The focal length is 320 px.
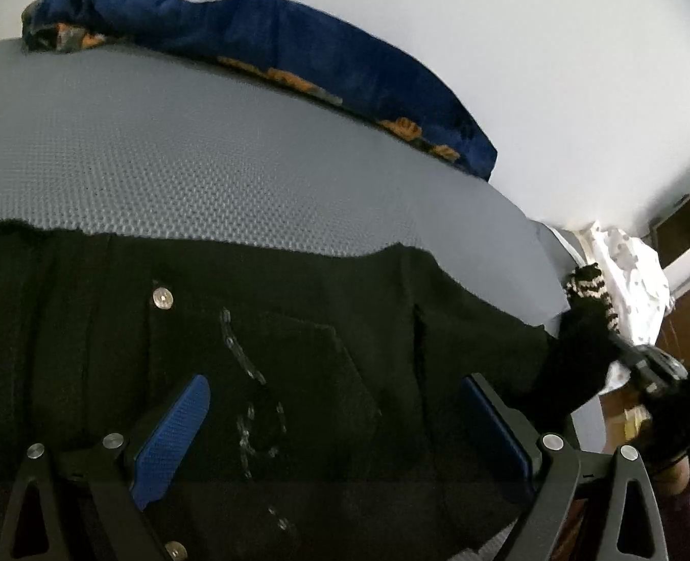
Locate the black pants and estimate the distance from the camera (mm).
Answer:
[248, 363], 145 mm

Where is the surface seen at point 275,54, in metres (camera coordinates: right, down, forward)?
(-0.081, -0.274, 0.304)

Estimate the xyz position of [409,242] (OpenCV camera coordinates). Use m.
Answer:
(0.066, -0.038, 0.314)

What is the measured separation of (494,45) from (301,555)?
673 millimetres

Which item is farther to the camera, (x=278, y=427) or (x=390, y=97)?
(x=390, y=97)

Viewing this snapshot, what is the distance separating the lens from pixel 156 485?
5.4cm

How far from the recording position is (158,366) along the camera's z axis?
11.4 cm

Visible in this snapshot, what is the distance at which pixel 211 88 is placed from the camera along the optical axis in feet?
0.920

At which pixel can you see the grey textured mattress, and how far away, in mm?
[177,159], 207 mm

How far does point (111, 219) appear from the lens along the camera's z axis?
154 mm

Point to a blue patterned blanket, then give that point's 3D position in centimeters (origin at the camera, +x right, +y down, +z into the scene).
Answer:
(279, 46), at (-7.5, -28.1, 29.7)

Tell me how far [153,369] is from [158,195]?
0.420 ft

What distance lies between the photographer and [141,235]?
6.38 inches

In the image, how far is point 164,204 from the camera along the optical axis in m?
0.182

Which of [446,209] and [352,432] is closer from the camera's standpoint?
[352,432]

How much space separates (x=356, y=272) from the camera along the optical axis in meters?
0.220

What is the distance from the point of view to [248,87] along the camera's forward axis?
1.039ft

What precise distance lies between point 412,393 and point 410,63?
440 millimetres

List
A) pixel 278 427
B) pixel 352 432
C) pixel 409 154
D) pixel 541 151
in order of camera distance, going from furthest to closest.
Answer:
pixel 541 151 → pixel 409 154 → pixel 352 432 → pixel 278 427

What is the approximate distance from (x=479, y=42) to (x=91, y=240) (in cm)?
60.2
